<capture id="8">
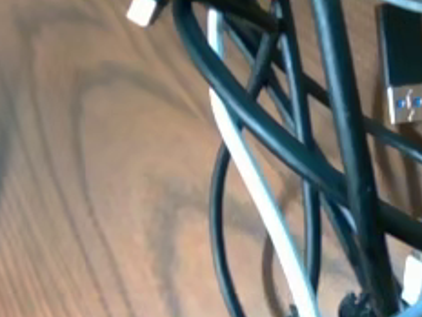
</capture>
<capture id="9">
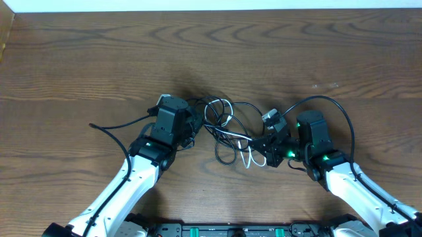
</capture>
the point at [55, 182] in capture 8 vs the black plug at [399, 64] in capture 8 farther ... the point at [55, 182] in capture 8
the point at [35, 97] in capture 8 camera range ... 0.371 meters
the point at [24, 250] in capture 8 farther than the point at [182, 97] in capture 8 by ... 0.051 meters
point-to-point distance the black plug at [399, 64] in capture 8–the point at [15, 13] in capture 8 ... 0.317 meters
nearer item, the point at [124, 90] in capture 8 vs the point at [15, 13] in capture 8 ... the point at [124, 90] in capture 8
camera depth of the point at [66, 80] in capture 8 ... 0.354 meters
